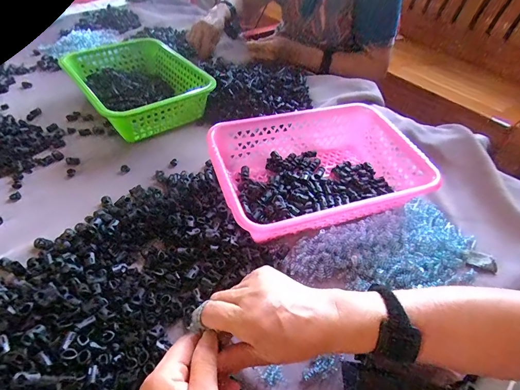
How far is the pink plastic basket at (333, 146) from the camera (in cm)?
49.3
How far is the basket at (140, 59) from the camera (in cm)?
67.6
